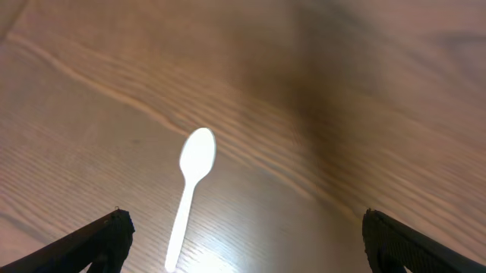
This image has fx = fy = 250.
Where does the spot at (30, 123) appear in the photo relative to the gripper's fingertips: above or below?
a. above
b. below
a
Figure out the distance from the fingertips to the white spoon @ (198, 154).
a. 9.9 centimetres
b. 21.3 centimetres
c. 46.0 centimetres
b
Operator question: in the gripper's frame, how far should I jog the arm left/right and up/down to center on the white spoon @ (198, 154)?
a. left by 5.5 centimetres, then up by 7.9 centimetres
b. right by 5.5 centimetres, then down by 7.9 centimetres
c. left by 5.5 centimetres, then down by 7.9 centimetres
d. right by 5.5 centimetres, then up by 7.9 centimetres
c
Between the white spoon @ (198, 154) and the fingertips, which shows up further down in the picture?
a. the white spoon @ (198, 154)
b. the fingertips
b
